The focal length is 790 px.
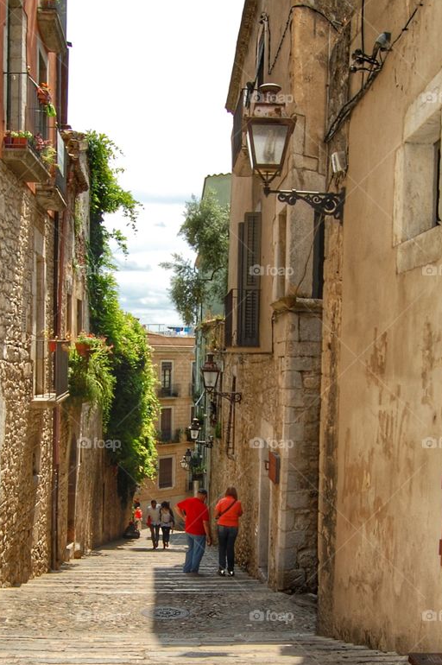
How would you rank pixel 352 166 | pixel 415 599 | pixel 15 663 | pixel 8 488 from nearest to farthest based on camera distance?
1. pixel 15 663
2. pixel 415 599
3. pixel 352 166
4. pixel 8 488

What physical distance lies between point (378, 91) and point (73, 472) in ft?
36.9

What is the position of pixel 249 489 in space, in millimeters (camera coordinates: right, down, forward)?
(469, 2629, 13160)

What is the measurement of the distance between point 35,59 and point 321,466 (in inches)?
285

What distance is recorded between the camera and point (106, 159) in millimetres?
17420

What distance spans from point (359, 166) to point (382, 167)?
0.79 metres

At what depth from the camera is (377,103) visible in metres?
6.42

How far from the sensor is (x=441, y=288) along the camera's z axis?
15.0 ft

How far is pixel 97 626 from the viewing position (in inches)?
301

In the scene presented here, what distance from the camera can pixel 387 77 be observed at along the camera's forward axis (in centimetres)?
615

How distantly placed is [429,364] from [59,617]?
5071 mm

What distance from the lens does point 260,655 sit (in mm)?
4856

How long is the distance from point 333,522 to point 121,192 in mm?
12345

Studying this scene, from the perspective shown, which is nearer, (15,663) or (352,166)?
(15,663)

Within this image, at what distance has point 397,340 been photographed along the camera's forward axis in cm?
553

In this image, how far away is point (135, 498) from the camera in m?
30.7

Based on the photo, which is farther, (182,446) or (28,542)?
(182,446)

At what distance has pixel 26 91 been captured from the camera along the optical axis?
9660 millimetres

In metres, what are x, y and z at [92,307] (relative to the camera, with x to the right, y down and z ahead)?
(-3.04, -0.59, 18.85)

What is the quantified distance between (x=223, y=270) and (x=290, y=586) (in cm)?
1565

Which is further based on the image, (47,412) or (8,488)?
(47,412)

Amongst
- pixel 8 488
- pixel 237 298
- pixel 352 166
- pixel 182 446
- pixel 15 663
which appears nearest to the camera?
pixel 15 663

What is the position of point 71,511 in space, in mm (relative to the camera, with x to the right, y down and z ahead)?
(-2978, 3562, 15520)
